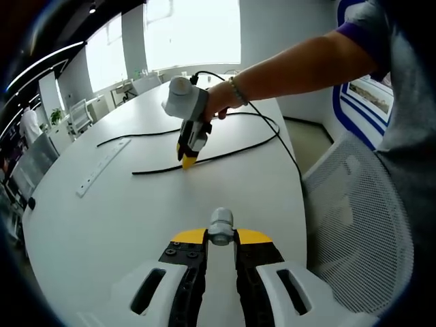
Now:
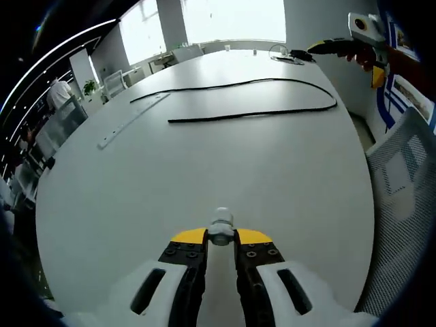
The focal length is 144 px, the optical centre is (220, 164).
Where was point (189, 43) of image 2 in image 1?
[149, 70]
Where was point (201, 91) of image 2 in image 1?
[160, 137]
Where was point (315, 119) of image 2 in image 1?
[259, 155]
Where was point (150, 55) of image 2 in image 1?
[112, 82]
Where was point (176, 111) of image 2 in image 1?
[140, 161]
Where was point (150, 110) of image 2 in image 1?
[116, 158]
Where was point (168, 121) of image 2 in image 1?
[133, 173]
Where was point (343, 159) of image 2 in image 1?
[282, 189]
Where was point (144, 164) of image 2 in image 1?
[123, 214]
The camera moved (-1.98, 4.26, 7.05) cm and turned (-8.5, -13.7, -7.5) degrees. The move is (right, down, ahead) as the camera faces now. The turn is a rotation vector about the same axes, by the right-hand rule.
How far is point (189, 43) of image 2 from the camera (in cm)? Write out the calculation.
Match in image 1: (149, 70)
Lens distortion: too large to triangulate
Depth by eye ≈ 209.1 cm
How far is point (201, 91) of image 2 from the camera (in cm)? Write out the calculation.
Match in image 1: (160, 137)
Lens distortion: too large to triangulate
Depth by eye ≈ 40.6 cm
